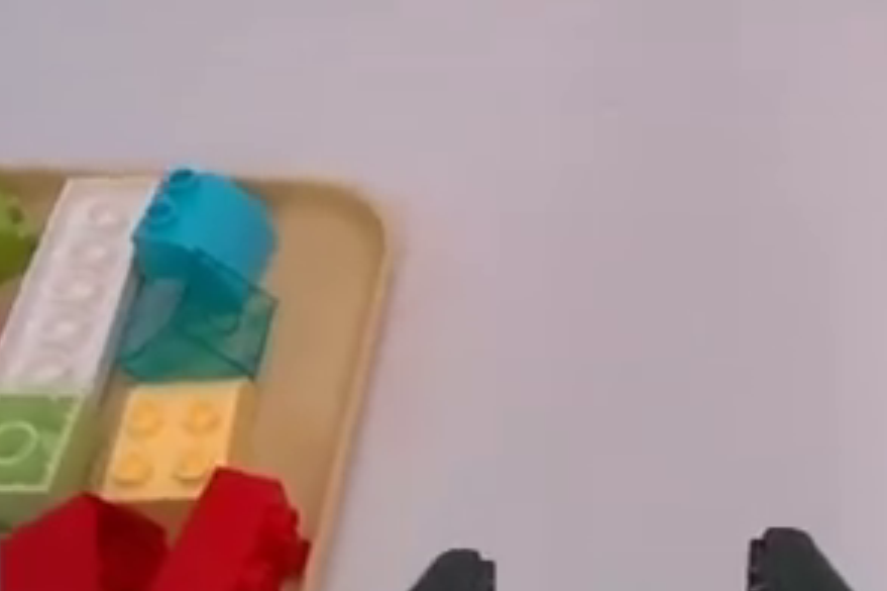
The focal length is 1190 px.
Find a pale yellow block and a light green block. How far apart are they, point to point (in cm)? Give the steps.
Pale yellow block: pixel (186, 428), depth ~ 33.2 cm
Light green block: pixel (19, 450), depth ~ 32.0 cm
Difference in the image plane ~ 4.2 cm
Depth difference = 33.2 - 32.0 = 1.2 cm
Distance = sqrt(difference in the image plane**2 + depth difference**2) = sqrt(4.2**2 + 1.2**2) = 4.4 cm
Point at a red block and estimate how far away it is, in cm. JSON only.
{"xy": [80, 565], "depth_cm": 29.0}
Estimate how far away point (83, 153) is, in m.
0.443
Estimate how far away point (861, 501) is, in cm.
34.1
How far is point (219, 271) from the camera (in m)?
0.374
